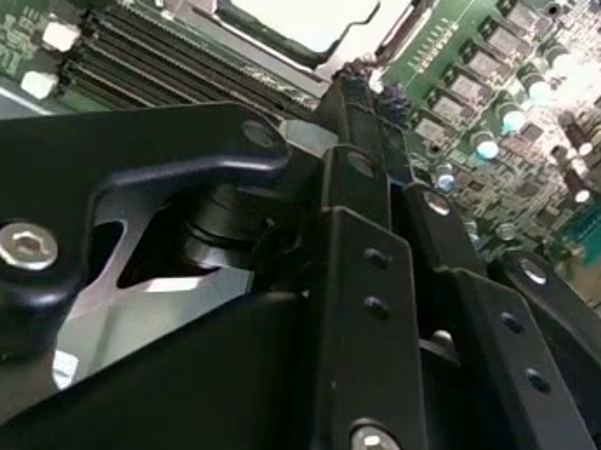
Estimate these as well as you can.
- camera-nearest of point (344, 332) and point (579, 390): Point (344, 332)
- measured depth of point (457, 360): 93mm
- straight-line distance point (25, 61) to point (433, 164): 156mm
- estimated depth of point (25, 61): 241mm
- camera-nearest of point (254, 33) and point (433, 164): Point (254, 33)
